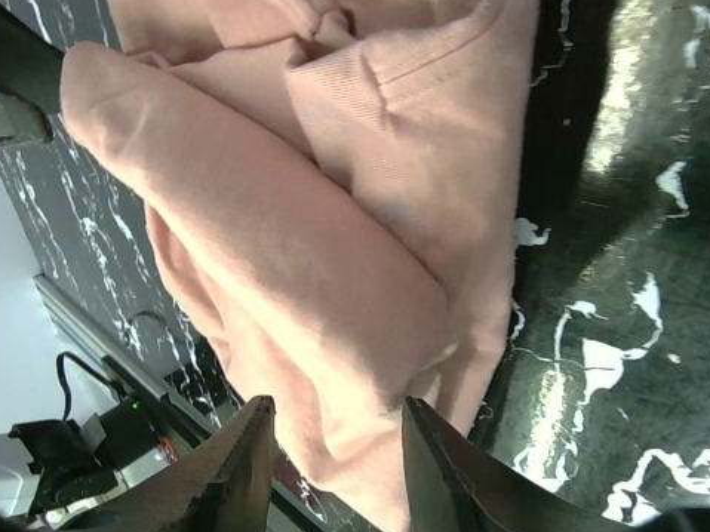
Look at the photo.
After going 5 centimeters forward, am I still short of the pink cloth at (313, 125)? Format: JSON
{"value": true}

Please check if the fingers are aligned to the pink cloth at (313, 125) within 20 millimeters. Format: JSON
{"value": false}

